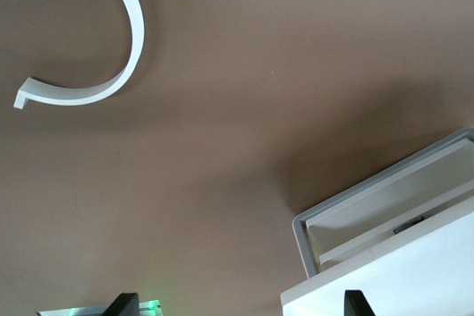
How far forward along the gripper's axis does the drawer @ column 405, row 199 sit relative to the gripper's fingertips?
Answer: 32.2 centimeters
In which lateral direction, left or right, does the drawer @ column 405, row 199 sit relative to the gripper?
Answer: Right
